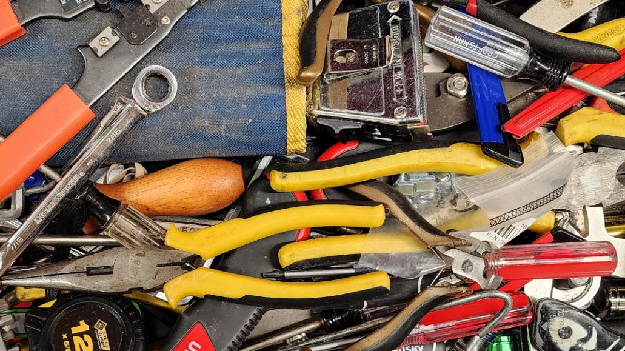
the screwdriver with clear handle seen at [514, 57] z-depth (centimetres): 47.4
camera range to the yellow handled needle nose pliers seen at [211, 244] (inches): 18.2
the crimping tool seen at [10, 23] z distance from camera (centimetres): 45.1
